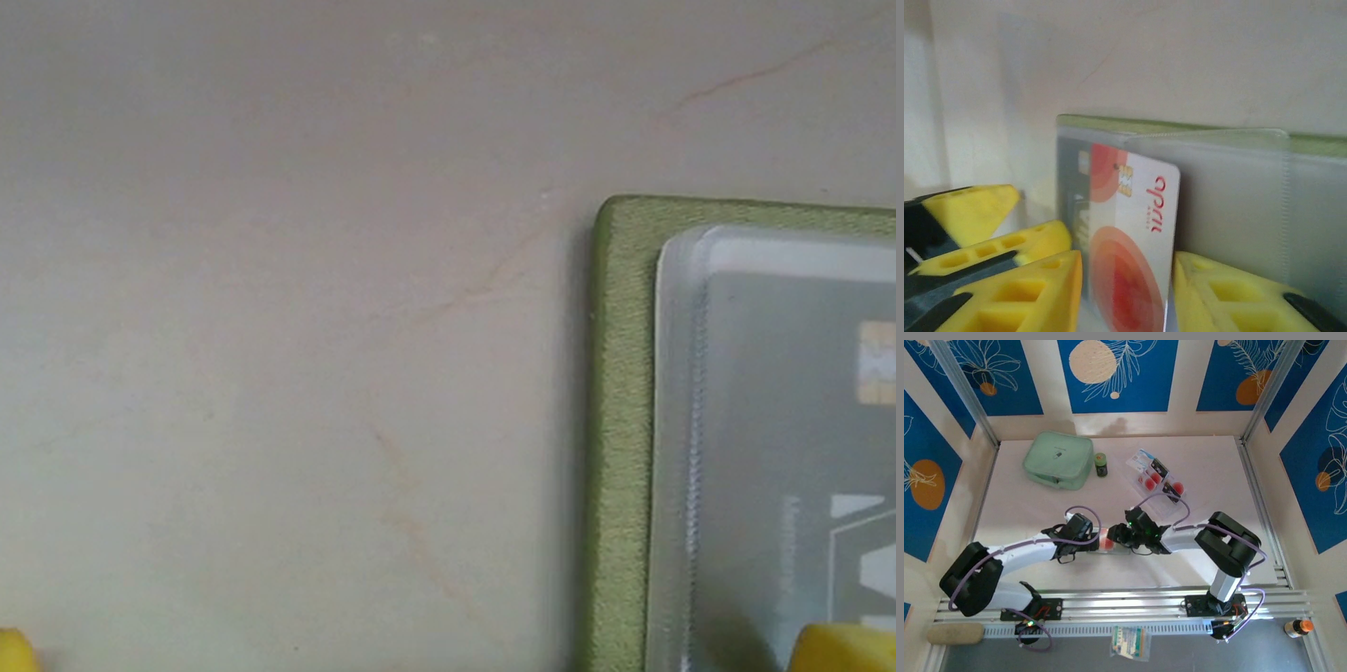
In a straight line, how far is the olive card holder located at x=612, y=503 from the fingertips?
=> 35 millimetres
